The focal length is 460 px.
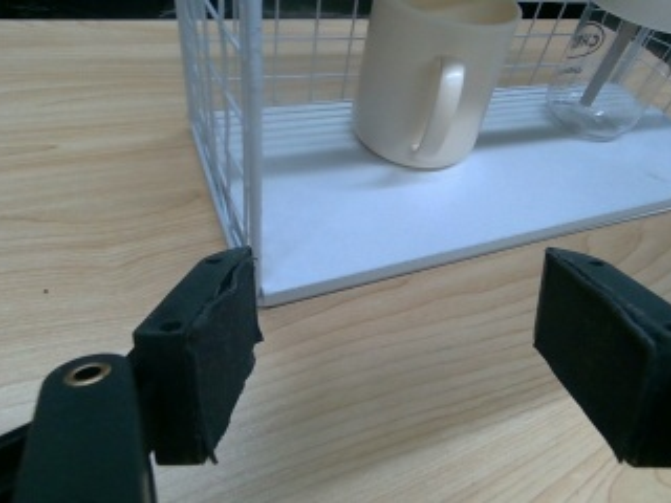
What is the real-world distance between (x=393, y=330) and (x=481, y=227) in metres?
0.084

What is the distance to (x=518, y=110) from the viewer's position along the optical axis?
0.357 m

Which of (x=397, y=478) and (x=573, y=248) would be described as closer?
(x=397, y=478)

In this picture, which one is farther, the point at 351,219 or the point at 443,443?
the point at 351,219

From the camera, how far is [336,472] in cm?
17.7

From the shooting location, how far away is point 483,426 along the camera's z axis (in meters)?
0.197

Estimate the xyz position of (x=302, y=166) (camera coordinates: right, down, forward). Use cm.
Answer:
(-1.9, -5.1, 27.4)

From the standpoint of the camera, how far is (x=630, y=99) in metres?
0.313

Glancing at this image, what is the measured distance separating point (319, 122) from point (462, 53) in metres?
0.110

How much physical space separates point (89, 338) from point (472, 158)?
0.246 meters

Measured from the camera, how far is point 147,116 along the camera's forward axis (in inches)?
12.29

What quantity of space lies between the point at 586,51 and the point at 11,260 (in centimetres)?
37.1

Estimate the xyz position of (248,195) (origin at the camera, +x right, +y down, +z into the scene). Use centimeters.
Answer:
(-3.2, -2.1, 17.0)

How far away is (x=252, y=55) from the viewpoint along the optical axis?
134 mm

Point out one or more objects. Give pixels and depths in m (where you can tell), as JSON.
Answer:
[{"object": "clear measuring cup", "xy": [604, 89]}, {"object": "cream mug", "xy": [433, 80], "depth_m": 0.235}, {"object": "white tray", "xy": [493, 198], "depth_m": 0.278}]

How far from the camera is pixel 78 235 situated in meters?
0.236

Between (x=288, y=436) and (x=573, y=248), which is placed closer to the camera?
(x=288, y=436)

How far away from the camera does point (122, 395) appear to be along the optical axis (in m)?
0.062
